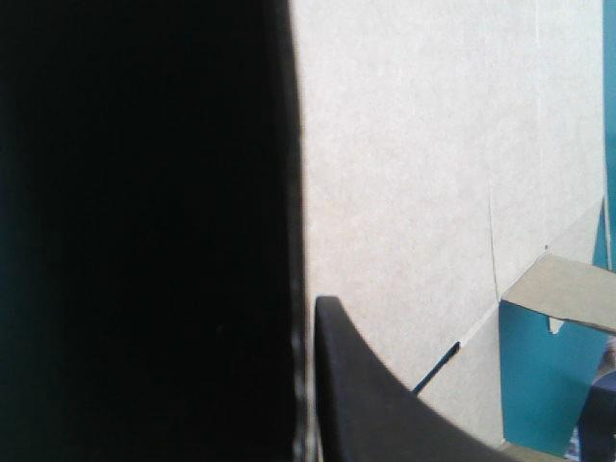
depth of the spot at pixel [508, 297]
I need it in inches. A rough figure will do. Tell me briefly. Maybe 13 in.
What's the as-the-crow-flies distance from the spot at pixel [352, 107] to the spot at pixel [508, 297]? I need it in inches. A rough figure will do. Tell me briefly. Roughly 8 in in a straight line.
Give me the depth of the spot at pixel [332, 263]. I need it in inches. A rough figure will do. Answer in a sentence. It's roughly 7 in from the lens.
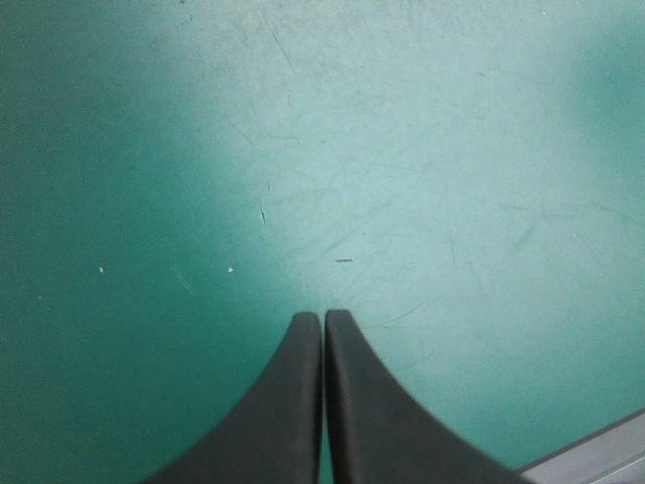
depth of the spot at pixel [442, 117]
I need it in inches. A rough figure will do. Tell me briefly. Maybe 11 in.
What's the as-the-crow-flies distance from the spot at pixel [320, 79] to the spot at pixel [442, 117]? I need it in inches. A rough figure will do. Tell me briefly. Roughly 3 in in a straight line.
Give me the depth of the spot at pixel [280, 189]. I need it in inches. A rough figure will do. Answer in a sentence. It's roughly 11 in from the lens.
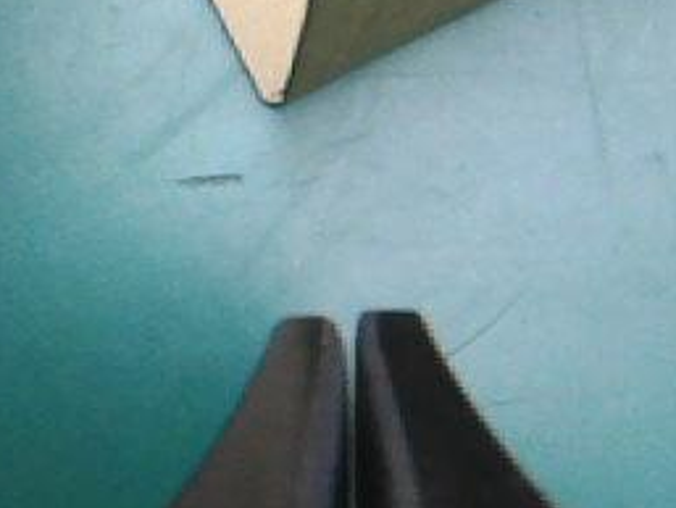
depth of the spot at pixel [256, 490]
I need it in inches. A rough figure will do. Tell me briefly. Maybe 3 in.
Give me the depth of the spot at pixel [190, 35]. I need it in inches. A rough figure will do. Answer in a sentence. It's roughly 8 in from the lens.
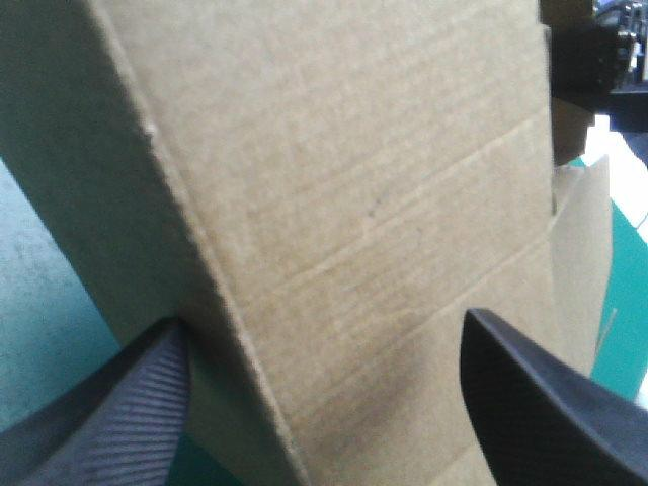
depth of the spot at pixel [292, 33]
I need it in inches. A rough figure will do. Tell me briefly. Maybe 4 in.
Give me the depth of the spot at pixel [305, 334]. I need it in inches. A rough figure will do. Answer in a sentence. It's roughly 4 in from the lens.
